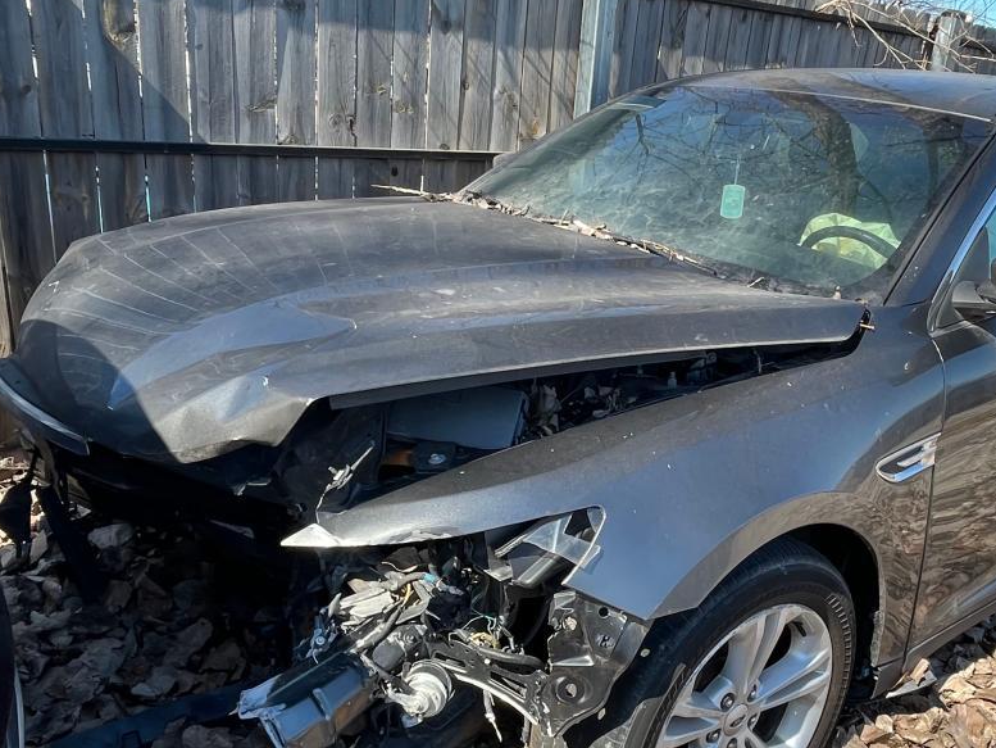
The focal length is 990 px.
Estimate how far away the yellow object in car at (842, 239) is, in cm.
278.7
